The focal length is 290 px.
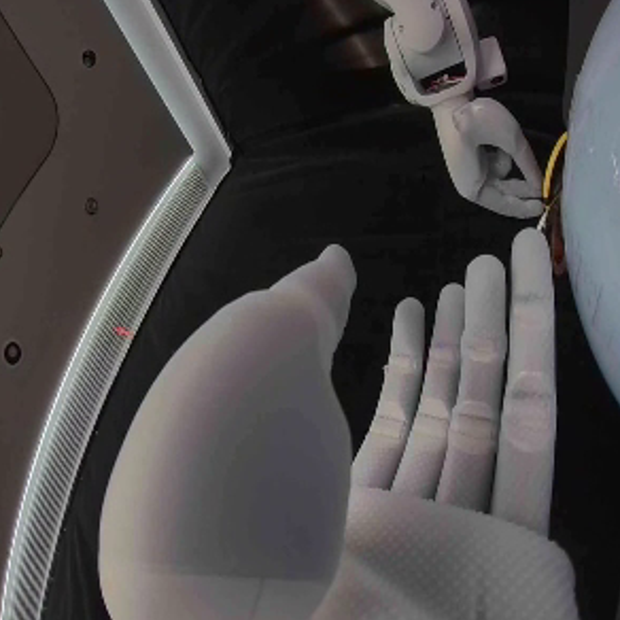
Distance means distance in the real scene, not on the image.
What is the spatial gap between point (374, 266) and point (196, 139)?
1162mm

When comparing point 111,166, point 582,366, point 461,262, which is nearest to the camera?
point 582,366

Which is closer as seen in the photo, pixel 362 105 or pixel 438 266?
pixel 438 266

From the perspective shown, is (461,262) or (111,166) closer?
(461,262)

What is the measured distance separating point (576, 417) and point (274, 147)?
157.8cm

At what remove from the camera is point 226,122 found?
1.513 meters

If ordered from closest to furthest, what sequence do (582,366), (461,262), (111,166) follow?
(582,366)
(461,262)
(111,166)

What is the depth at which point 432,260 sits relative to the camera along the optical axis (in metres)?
0.798

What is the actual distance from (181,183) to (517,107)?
62.37 inches

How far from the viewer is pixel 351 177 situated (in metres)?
1.123

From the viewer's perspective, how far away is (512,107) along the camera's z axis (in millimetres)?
901

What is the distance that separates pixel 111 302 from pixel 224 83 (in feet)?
3.395

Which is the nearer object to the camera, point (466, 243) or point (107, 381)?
point (466, 243)

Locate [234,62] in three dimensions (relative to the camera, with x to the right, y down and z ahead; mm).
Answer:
(-379, -991, 1233)

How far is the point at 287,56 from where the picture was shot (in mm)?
1166

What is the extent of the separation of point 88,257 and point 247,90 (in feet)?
3.274

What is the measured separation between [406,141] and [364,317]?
0.692m

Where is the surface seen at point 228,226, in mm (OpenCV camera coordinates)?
(-391, -325, 1339)

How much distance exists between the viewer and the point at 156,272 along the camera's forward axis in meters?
1.319

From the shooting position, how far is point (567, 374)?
1.655 feet

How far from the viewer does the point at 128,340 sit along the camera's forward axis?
1213 mm

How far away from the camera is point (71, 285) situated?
0.979m

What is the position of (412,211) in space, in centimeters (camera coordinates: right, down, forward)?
(34.1, -27.0, 91.2)
